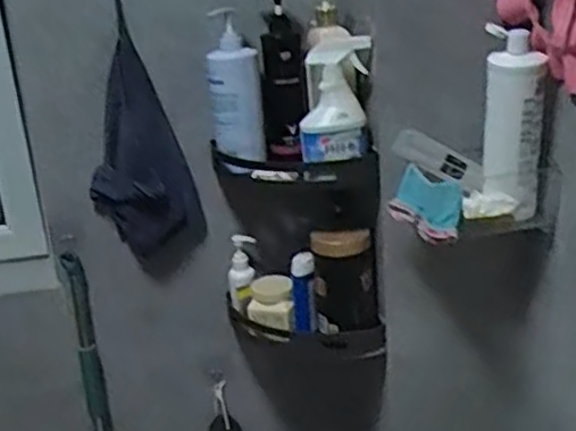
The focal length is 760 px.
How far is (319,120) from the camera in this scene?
1085mm

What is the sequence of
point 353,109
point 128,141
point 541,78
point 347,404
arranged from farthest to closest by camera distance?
point 347,404, point 128,141, point 353,109, point 541,78

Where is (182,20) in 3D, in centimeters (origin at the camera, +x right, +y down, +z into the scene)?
(-18.5, -34.2, 132.4)

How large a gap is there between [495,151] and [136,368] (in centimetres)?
71.6

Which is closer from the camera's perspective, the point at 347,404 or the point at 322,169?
the point at 322,169

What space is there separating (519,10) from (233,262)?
0.603 meters

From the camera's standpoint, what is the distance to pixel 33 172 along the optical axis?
159.7 cm

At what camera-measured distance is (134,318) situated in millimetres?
1314

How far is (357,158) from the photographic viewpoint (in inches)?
42.80

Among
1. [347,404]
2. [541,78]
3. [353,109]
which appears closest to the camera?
[541,78]

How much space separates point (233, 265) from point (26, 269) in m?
0.342

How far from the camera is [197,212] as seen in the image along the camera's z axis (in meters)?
1.298

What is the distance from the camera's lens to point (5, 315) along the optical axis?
49.37 inches

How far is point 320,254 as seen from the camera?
1.153 meters

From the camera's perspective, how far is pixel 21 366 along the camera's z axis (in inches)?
51.16

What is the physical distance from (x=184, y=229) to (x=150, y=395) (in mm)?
302

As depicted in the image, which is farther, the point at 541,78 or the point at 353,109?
the point at 353,109

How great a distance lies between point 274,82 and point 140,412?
623mm

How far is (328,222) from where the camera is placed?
1310mm

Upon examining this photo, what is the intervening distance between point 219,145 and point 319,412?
553 mm

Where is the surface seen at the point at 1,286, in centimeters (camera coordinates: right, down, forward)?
(-47.2, 11.7, 125.2)

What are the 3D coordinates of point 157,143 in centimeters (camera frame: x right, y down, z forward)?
(-21.7, -12.0, 125.7)

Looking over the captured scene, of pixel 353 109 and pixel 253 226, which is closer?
pixel 353 109
